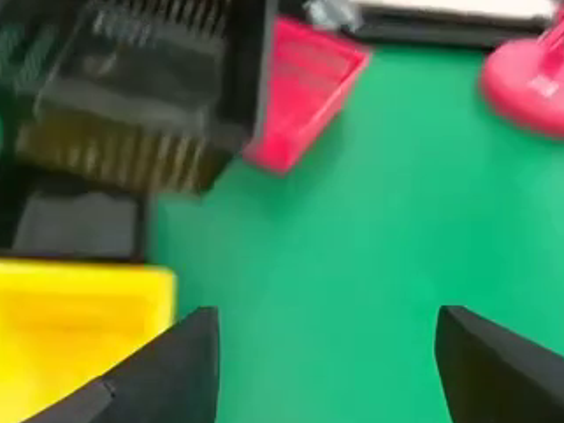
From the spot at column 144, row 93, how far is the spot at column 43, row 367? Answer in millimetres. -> 185mm.
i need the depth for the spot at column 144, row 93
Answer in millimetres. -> 278mm.
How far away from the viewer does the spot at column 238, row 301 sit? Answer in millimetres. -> 402mm.
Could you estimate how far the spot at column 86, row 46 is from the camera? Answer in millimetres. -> 279mm.
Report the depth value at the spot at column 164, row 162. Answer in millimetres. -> 220mm.
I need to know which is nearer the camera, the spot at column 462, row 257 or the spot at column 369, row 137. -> The spot at column 462, row 257.
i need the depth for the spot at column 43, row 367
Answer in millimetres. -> 342mm.
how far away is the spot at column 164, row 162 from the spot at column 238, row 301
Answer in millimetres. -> 201mm.
